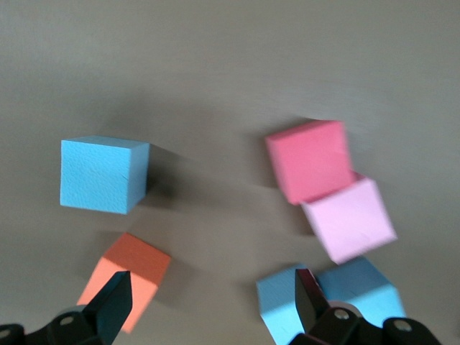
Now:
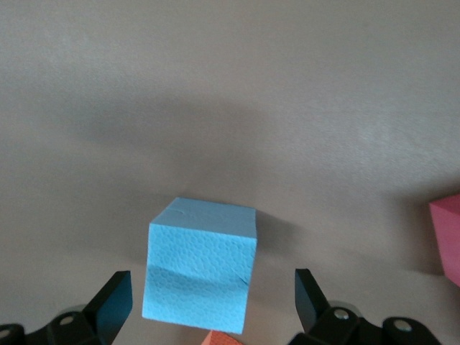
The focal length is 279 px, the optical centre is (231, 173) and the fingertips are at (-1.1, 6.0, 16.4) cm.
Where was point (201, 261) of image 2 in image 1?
[96, 164]
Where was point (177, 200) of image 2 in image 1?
[92, 136]
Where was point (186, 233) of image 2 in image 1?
[86, 146]
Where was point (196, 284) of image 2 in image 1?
[94, 180]
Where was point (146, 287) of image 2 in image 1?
[61, 183]
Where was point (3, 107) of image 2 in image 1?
out of view
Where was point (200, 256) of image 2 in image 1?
[95, 161]
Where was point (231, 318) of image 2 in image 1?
[117, 202]
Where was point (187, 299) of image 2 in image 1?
[88, 190]
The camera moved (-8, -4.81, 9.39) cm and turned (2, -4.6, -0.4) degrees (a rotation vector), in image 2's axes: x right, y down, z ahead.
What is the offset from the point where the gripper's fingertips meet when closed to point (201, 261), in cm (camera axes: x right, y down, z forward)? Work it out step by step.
In image 1: (96, 164)
Lens distortion: small
Without the rotation = (96, 164) rotated by (-2, 4.6, 0.4) degrees = (123, 173)
Parallax in y = 173 - 261 = -88 px
Pixels from centre = 173 - 173 = 0 px
Depth = (focal length * move down - pixels from centre * move ahead) / parallax = (279 * (-4.81) - 0 * 9.39) / (-88) = (-1341.99 - 0) / (-88) = -1341.99 / (-88) = 15.2 cm
Right of the camera = (x - centre x) * depth / focal length = (201 - 231) * 15.2 / 279 = -1.6 cm
Down from the camera = (y - centre y) * depth / focal length = (261 - 173) * 15.2 / 279 = 4.8 cm
From the fingertips = (right, down, depth) - fingertips = (-1.6, 4.8, 15.2) - (-1.1, 6.0, 16.4) = (-0.5, -1.2, -1.2) cm
Between the fingers? maybe
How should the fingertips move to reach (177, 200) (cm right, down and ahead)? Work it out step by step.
In image 1: (92, 136)
Lens distortion: small
Without the rotation = (92, 136) rotated by (-2, 4.6, 0.4) degrees = (120, 146)
Parallax in x = 120 - 177 = -57 px
Pixels from centre = 120 - 231 = -111 px
Depth = (focal length * move right - pixels from centre * move ahead) / parallax = (279 * (-8) - (-111) * 9.39) / (-57) = (-2232 - (-1042.29)) / (-57) = -1189.71 / (-57) = 20.9 cm
Right of the camera = (x - centre x) * depth / focal length = (177 - 231) * 20.9 / 279 = -4.0 cm
Down from the camera = (y - centre y) * depth / focal length = (200 - 173) * 20.9 / 279 = 2.0 cm
From the fingertips = (right, down, depth) - fingertips = (-4.0, 2.0, 20.9) - (-1.1, 6.0, 16.4) = (-2.9, -4.0, 4.5) cm
Between the fingers? no
